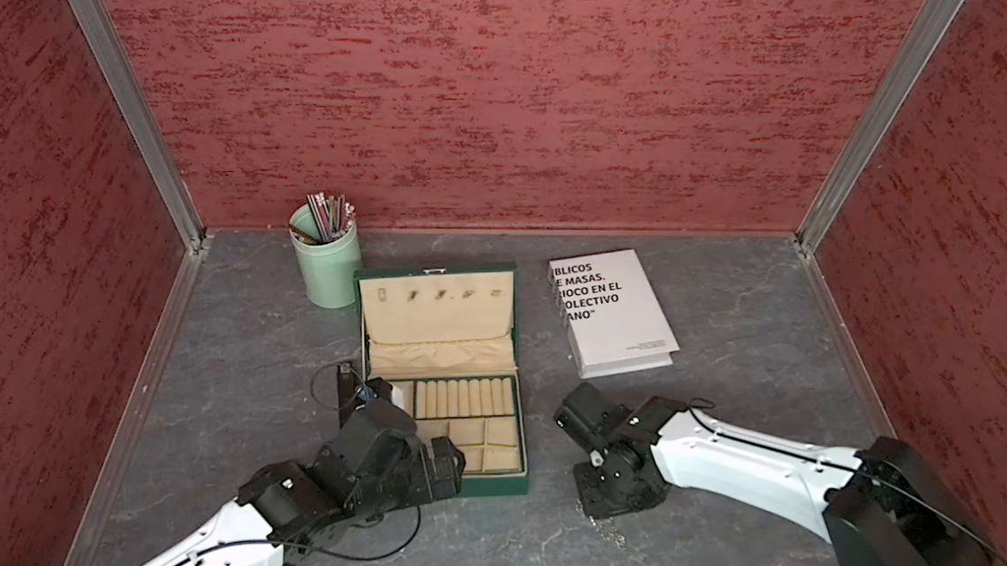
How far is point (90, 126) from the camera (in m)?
0.950
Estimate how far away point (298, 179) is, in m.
1.178
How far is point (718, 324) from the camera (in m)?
1.107
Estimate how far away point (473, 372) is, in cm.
97.1
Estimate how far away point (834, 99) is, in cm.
104.7
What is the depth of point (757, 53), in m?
0.983
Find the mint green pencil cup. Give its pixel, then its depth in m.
(331, 269), 1.032 m
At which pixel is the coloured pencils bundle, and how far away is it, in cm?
(331, 216), 106.1 cm
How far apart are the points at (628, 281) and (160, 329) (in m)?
0.832
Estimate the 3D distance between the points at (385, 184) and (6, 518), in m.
0.739
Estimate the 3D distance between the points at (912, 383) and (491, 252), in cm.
71.1
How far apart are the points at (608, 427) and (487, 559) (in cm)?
28.1
